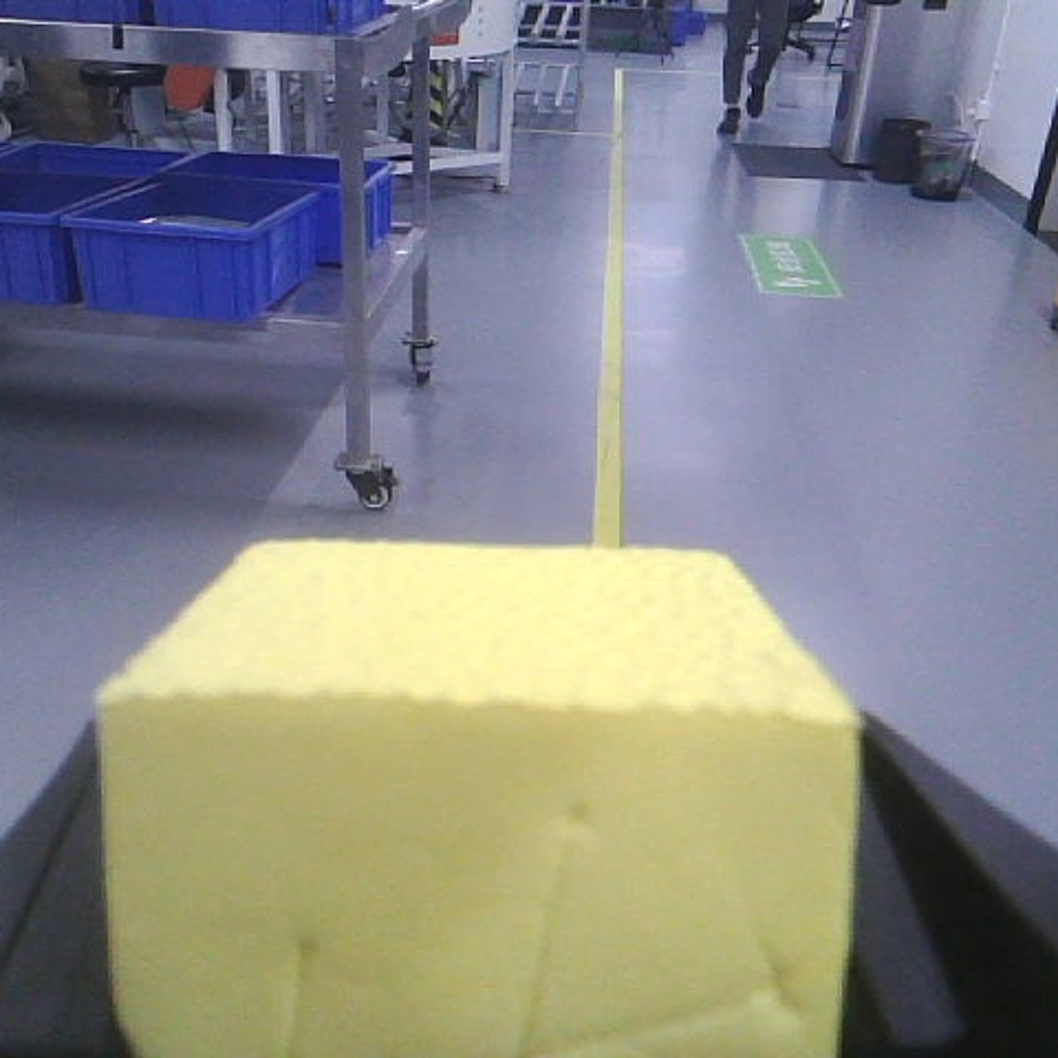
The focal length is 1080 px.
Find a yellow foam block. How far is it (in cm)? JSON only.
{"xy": [479, 816], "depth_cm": 7.3}
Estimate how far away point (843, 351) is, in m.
3.02
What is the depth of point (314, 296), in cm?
212.3
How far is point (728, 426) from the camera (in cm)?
254.9
